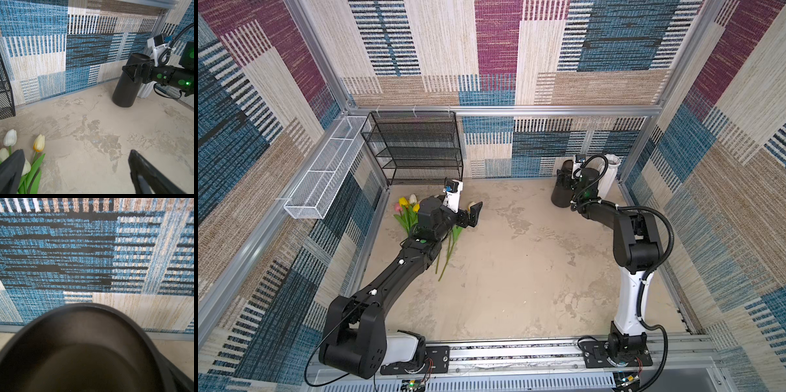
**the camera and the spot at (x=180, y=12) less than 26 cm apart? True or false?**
False.

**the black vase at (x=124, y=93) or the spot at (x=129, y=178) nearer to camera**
Going with the spot at (x=129, y=178).

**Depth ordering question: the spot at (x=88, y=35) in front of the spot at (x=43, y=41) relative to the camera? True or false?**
False.

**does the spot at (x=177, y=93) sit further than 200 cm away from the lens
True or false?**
False.

